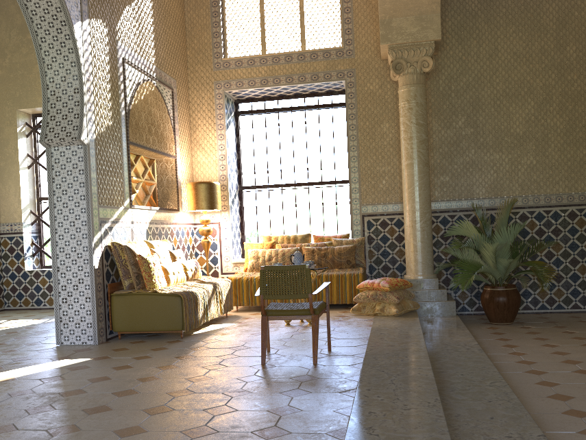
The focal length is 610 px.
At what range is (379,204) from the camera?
1358 centimetres

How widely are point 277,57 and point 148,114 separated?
3657 millimetres

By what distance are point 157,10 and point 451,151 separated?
271 inches

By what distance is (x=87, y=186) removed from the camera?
935cm

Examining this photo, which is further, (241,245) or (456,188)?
(241,245)

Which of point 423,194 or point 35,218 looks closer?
point 423,194

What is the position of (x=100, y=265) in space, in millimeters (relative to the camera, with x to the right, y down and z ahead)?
(-3059, 725, 9600)

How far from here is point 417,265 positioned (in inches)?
493

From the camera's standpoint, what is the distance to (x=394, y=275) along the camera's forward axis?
1351 centimetres

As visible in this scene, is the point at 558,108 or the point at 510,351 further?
the point at 558,108

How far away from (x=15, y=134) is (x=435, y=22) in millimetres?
10273

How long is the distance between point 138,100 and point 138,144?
2.80 ft

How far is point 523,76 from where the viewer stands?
13.1 m

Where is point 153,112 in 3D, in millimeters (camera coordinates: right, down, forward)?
(-2770, -2120, 12110)

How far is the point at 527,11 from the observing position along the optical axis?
13138 mm

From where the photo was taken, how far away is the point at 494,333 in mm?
10855

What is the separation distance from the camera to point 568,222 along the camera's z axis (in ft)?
42.4

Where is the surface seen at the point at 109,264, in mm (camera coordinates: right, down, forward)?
(-3011, 726, 9910)

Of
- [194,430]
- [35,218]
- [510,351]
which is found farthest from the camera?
[35,218]

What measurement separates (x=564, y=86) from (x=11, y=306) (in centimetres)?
1388

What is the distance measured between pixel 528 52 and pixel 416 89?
268 centimetres

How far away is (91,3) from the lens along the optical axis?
32.3 ft

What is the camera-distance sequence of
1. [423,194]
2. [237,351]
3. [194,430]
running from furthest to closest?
1. [423,194]
2. [237,351]
3. [194,430]
